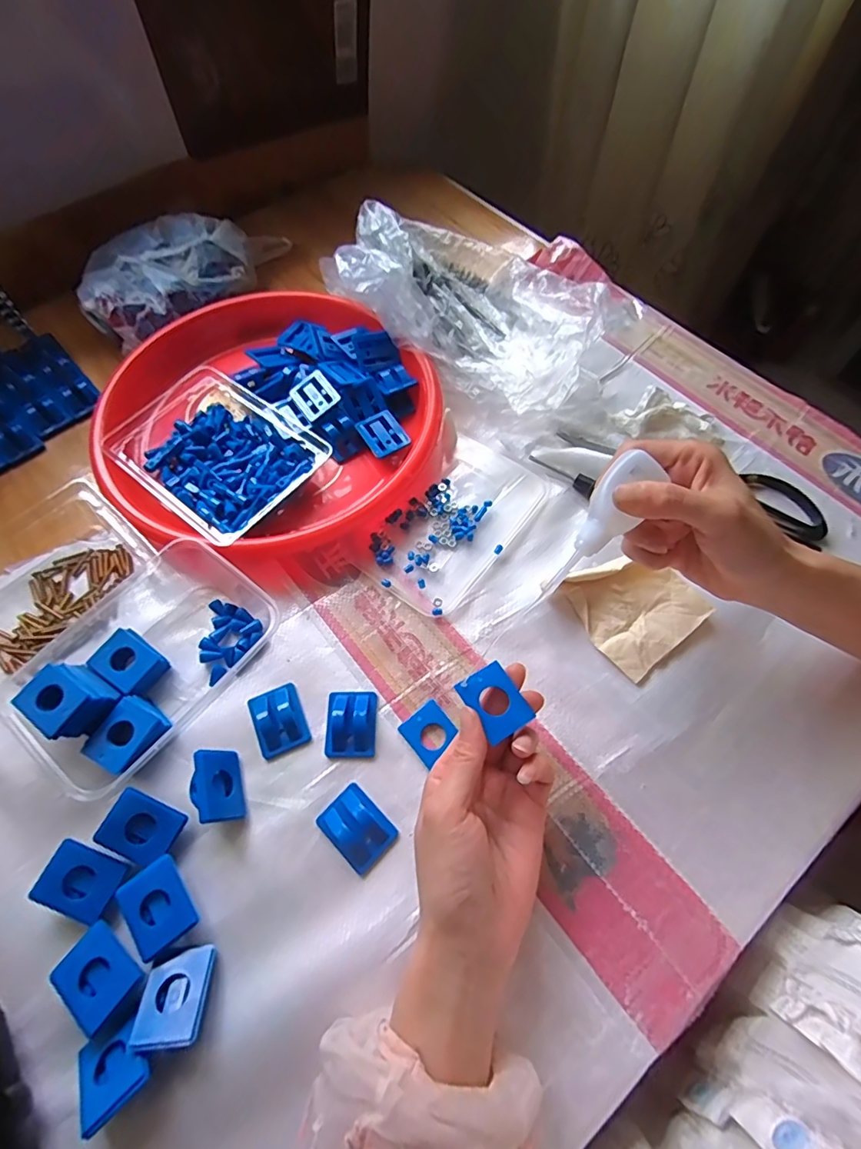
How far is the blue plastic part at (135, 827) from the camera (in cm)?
32.3
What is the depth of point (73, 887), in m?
0.302
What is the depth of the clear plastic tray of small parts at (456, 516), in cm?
43.1
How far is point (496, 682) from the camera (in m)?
0.300
